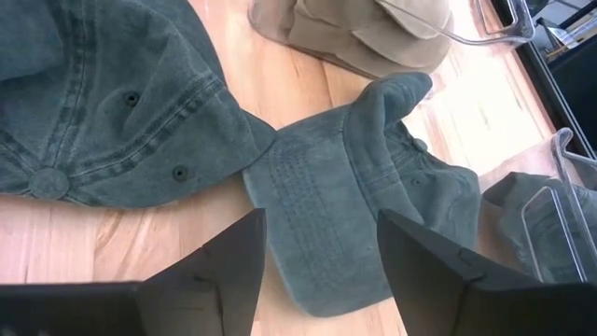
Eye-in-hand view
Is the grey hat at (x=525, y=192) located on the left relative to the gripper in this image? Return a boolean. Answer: false
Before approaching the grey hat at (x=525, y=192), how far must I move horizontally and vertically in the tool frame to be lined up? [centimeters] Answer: Shift 17.6 centimeters right and 4.9 centimeters down.
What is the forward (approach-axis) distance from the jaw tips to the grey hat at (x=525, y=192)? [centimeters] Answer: 12.9 centimeters along the approach axis.
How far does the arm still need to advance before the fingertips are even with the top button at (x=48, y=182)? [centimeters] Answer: Something like 5.6 centimeters.
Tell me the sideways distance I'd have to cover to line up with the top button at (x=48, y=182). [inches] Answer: For the top button at (x=48, y=182): 5.8 inches left.
